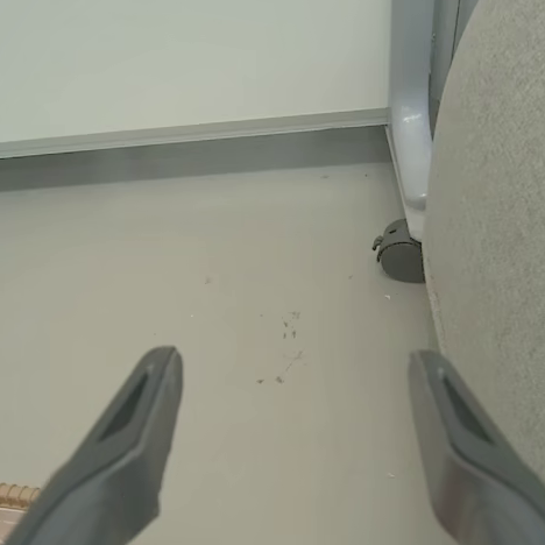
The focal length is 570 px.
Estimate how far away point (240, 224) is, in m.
0.64
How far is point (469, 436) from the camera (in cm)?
8.7
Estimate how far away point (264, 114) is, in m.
0.63
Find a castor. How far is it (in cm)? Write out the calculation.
Pixel: (401, 252)
Endpoints: (384, 230), (418, 282)
Size in the image = √((418 − 384)² + (282 − 230)²) = 62 px
Real size ≈ 5.9 cm
Distance from the camera = focal length × real size / size in the image = 570 × 5.9 / 62 = 54.2 cm
